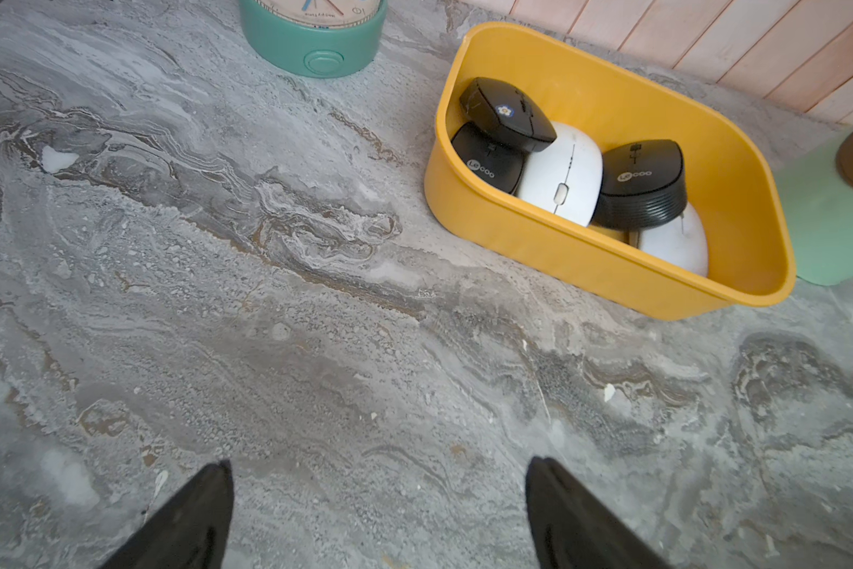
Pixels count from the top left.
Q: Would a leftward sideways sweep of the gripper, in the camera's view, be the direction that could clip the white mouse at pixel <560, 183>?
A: No
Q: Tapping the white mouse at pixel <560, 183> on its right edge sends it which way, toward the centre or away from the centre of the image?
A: Toward the centre
